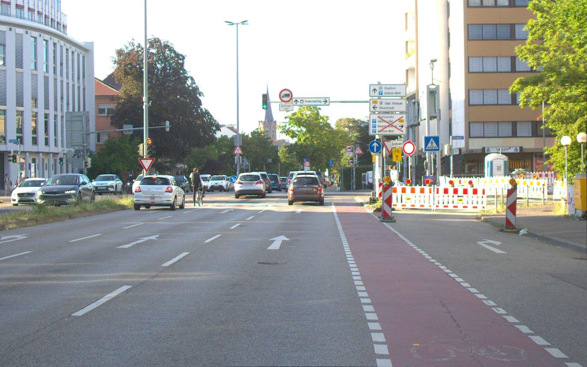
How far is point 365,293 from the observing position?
44.2 ft

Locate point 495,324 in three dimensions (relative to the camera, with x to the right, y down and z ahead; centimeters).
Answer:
(208, 147, 1070)

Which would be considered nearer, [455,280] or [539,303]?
[539,303]

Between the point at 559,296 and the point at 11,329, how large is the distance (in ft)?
22.6

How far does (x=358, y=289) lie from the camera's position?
1384 centimetres

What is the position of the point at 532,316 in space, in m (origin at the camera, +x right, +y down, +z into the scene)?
(2.63, 1.48, 11.45)

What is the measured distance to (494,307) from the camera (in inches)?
481

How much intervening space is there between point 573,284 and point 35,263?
872 cm

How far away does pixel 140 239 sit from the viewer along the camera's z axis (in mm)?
23843

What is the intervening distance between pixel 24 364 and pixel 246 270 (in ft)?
27.2

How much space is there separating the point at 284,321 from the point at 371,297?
2397 mm

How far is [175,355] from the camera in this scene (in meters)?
8.85

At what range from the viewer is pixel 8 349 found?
8996 millimetres

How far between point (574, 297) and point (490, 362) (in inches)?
201

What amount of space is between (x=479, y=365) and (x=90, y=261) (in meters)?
10.7

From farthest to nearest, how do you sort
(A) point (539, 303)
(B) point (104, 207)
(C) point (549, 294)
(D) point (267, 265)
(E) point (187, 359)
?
(B) point (104, 207) → (D) point (267, 265) → (C) point (549, 294) → (A) point (539, 303) → (E) point (187, 359)

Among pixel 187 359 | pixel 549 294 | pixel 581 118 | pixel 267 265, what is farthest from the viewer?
pixel 581 118

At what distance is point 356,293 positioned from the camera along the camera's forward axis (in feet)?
43.8

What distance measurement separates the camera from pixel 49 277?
1535 centimetres

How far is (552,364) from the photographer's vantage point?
8525mm

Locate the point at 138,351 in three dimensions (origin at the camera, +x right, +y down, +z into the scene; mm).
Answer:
(-1309, 1461, 8979)

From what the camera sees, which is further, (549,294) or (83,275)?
(83,275)

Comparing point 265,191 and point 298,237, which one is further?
point 265,191
